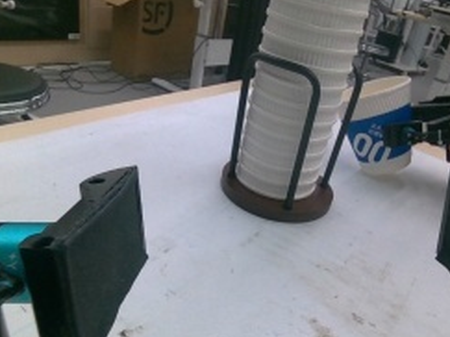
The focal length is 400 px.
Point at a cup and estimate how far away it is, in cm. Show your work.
Location: (384, 97)
Edge pixels: (378, 80), (378, 174)
Apparent size = 174 - 80 = 94 px
Actual size ~ 10.3 cm
Distance from the camera = focal length * actual size / apparent size = 400 * 10.3 / 94 = 43.8 cm
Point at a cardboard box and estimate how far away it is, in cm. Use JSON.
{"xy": [156, 13], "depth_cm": 238.6}
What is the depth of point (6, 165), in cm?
33.6
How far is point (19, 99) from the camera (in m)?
1.01
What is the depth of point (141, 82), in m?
2.53
